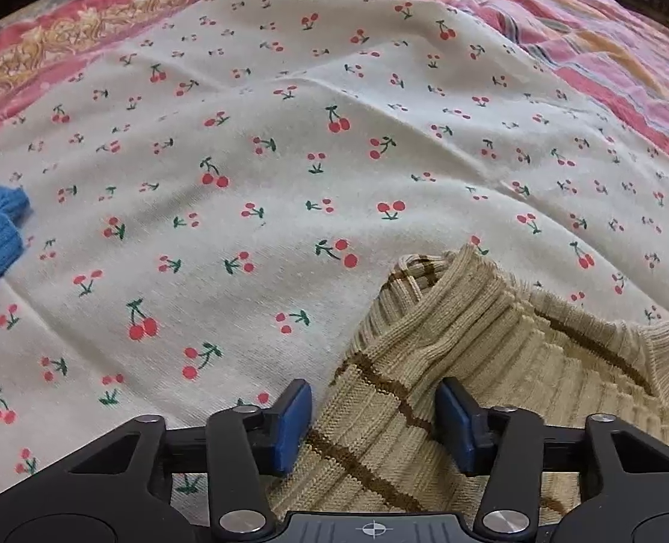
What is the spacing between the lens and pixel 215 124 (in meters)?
0.241

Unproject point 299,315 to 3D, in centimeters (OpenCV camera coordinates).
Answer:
(-1.4, 1.8, 18.5)

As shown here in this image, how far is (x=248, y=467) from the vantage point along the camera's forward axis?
2.86 inches

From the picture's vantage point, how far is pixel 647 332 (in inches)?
7.08

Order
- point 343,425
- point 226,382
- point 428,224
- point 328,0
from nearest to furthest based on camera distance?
1. point 343,425
2. point 226,382
3. point 428,224
4. point 328,0

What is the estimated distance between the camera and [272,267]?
0.196 meters

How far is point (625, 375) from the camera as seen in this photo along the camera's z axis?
0.169 meters

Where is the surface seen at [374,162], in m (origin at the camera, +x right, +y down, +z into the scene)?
(0.022, -0.062, 0.247)

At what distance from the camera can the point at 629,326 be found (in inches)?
6.99

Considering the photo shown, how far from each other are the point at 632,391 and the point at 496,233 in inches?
4.19

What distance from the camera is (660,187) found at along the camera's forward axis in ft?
0.938

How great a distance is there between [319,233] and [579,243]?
15.0cm

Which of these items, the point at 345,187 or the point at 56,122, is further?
the point at 56,122

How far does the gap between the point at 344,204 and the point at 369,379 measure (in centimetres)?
11.8

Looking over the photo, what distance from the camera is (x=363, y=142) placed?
0.820ft

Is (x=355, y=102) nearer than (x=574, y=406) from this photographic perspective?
No

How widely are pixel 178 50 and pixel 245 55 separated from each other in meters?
0.058

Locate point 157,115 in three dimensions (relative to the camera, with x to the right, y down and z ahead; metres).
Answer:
(-0.119, -0.103, 0.271)

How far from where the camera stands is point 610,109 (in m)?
0.346

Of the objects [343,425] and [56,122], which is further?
[56,122]

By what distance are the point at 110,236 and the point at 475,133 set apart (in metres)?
0.220

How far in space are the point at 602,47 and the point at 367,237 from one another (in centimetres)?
47.1

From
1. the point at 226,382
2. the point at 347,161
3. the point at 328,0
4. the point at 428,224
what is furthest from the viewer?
the point at 328,0
